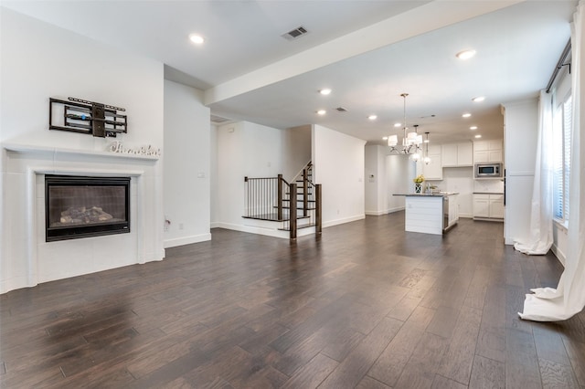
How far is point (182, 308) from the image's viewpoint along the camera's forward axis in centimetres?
244

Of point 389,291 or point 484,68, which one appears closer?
point 389,291

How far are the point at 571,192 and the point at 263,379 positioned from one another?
290 centimetres

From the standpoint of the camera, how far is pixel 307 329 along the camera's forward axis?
2049 millimetres

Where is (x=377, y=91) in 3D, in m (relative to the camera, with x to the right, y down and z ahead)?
(1.49, -1.79, 4.57)

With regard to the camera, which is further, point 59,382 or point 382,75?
point 382,75

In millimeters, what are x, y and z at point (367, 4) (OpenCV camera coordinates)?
(792, -2002, 2750)

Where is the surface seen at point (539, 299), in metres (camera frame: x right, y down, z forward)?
(2.30, 0.97, 2.44)

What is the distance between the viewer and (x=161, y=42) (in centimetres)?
351

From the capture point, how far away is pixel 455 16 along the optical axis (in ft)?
8.64

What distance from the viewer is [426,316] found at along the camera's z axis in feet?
7.38

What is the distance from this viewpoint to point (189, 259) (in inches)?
160

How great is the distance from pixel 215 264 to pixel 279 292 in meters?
1.44

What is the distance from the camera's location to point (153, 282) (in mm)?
3100

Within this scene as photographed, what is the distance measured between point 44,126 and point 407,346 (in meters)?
4.38

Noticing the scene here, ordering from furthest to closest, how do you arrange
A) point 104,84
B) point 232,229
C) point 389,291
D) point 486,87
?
point 232,229
point 486,87
point 104,84
point 389,291

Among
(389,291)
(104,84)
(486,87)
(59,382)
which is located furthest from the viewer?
(486,87)

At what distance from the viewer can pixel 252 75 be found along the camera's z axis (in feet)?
14.6

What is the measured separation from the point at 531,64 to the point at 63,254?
6598mm

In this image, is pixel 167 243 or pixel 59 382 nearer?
pixel 59 382

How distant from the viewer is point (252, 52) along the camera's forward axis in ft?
12.4

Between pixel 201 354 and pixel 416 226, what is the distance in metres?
5.98

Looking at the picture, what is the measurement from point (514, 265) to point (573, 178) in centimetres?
202
